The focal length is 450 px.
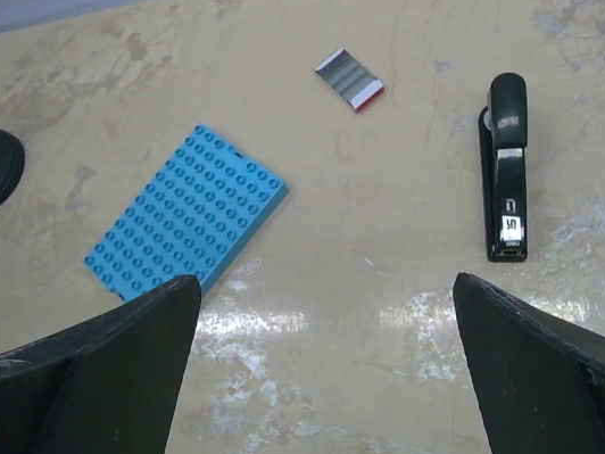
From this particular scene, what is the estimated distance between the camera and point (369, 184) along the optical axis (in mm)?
428

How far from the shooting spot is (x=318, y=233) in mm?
427

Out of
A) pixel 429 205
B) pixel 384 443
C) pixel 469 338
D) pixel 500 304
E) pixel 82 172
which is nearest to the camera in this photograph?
pixel 500 304

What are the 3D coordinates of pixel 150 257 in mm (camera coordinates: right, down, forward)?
(-149, 30, 449)

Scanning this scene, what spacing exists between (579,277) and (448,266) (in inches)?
4.11

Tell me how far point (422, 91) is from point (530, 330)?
0.393 metres

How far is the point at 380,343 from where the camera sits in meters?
0.380

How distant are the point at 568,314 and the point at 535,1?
1.034ft

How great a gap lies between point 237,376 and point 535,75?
0.397 meters

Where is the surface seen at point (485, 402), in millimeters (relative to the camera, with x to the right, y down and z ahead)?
(50, 48, 119)

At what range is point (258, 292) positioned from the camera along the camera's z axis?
0.426 m

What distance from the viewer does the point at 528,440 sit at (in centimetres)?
9.2

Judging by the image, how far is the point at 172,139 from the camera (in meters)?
0.513

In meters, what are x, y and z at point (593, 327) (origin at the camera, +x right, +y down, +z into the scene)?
(0.229, 0.079, 0.336)

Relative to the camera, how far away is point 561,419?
0.257 ft

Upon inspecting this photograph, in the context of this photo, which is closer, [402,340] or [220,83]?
[402,340]

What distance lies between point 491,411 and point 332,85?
407 millimetres

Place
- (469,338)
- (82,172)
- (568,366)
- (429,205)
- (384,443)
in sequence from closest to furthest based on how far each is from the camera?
(568,366) → (469,338) → (384,443) → (429,205) → (82,172)

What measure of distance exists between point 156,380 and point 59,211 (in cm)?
47.9

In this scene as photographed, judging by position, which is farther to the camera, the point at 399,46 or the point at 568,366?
the point at 399,46

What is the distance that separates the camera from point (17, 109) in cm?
60.2

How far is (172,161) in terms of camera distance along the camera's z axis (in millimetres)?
477

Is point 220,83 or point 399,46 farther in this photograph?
point 220,83
